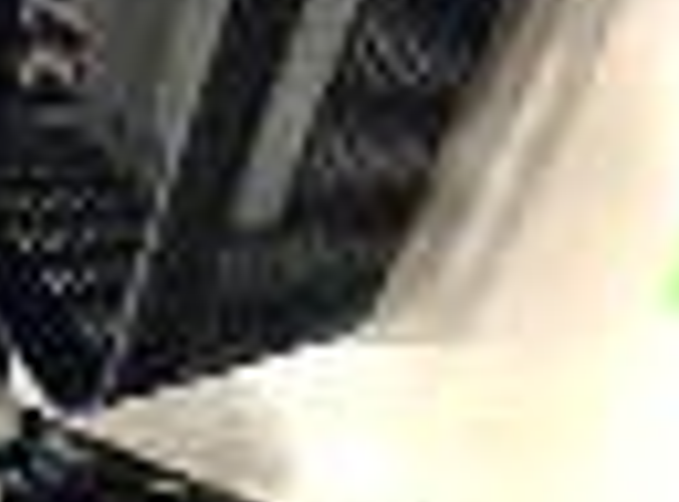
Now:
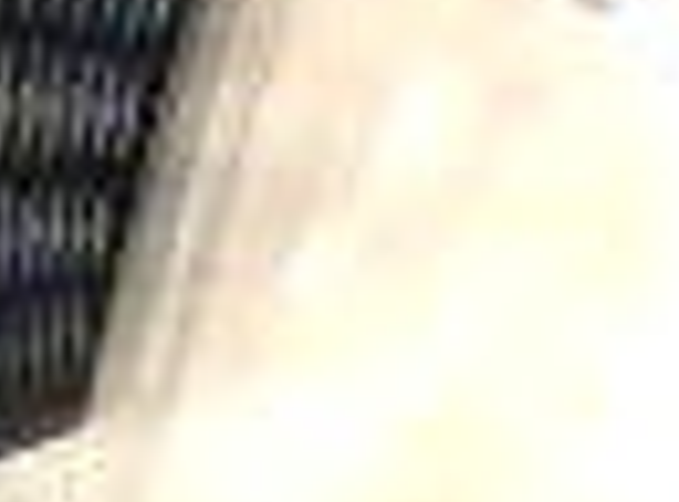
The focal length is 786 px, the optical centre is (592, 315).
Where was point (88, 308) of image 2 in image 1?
[398, 222]
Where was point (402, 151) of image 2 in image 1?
out of view
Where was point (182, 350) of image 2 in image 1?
[500, 249]
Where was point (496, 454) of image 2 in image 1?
out of view
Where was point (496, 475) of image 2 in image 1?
out of view
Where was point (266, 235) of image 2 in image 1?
[599, 156]
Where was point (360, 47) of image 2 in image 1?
out of view
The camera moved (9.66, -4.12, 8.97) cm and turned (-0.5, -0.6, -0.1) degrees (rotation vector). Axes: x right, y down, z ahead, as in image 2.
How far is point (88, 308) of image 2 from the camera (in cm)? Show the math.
Same point in image 1: (398, 222)
Lens distortion: too large to triangulate
Estimated depth ≈ 24.9 cm
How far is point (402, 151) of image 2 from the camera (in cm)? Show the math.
Same point in image 1: out of view, so can't triangulate
Estimated depth ≈ 18.2 cm
